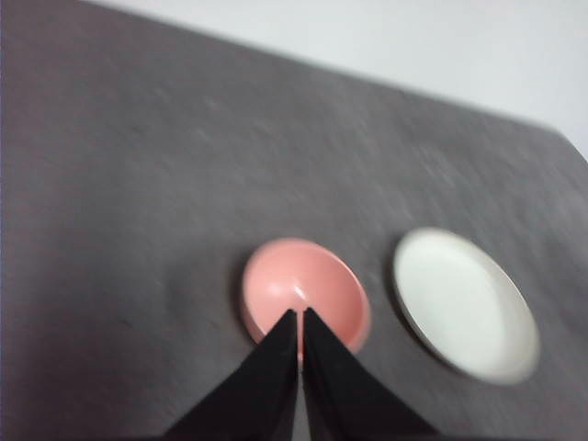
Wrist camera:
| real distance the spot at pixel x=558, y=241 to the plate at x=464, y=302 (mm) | 333 |
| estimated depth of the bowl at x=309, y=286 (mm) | 426 |
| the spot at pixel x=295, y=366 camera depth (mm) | 106 |
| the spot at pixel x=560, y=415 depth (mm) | 488 |
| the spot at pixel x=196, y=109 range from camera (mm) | 554 |
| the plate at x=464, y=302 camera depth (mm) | 531 |
